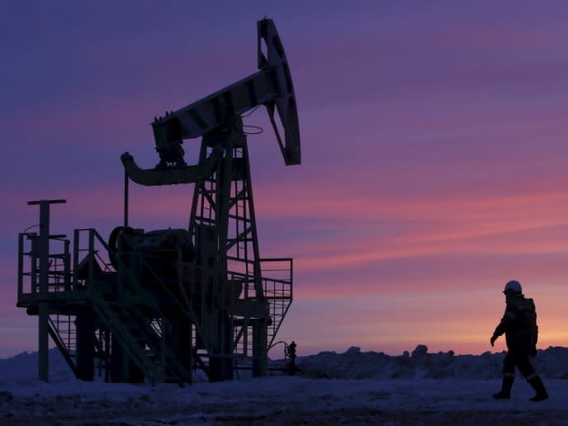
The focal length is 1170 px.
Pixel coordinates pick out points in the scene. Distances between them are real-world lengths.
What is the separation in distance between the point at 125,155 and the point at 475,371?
13.9m

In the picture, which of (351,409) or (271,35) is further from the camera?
(271,35)

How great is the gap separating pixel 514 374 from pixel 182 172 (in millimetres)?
14620

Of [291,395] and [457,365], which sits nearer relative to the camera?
[291,395]

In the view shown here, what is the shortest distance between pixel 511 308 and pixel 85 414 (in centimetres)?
645

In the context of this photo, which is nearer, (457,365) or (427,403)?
(427,403)

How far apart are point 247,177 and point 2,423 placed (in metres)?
19.2

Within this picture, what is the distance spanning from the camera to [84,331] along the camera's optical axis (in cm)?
2933

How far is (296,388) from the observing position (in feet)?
76.9

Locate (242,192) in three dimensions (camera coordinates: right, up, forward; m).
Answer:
(-1.21, 0.59, 33.88)

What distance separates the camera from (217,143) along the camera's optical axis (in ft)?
107

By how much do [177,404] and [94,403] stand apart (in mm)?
1365

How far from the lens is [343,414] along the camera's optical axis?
653 inches

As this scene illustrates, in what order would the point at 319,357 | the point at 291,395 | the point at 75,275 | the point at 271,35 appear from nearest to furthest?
the point at 291,395, the point at 75,275, the point at 271,35, the point at 319,357

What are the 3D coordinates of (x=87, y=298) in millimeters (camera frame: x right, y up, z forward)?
(-4501, -1961, 26750)

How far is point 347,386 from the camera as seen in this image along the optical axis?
73.0 ft

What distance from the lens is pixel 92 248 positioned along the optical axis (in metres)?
27.4

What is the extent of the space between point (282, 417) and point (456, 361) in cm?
2428

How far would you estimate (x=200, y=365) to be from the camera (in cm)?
3281

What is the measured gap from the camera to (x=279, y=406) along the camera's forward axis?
61.3 ft

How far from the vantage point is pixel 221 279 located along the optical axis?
31234 mm

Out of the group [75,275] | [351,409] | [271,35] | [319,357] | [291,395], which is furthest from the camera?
[319,357]

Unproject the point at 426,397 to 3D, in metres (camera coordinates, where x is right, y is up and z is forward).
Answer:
(2.33, -3.02, 19.08)
